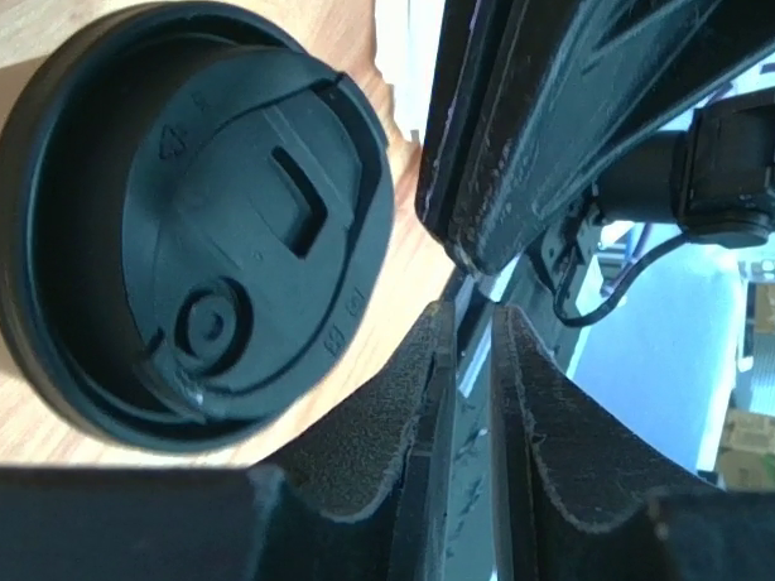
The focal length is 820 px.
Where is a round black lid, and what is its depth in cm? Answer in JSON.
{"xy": [188, 206], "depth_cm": 13.9}
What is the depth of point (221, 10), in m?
0.154
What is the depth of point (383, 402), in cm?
9.7
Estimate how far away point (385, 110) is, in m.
0.365
